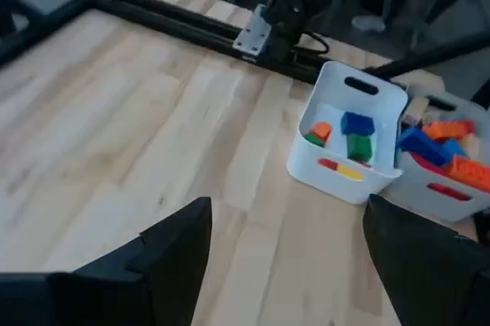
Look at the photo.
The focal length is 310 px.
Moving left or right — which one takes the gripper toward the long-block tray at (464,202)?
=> Right
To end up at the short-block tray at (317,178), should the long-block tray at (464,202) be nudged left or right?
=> Left
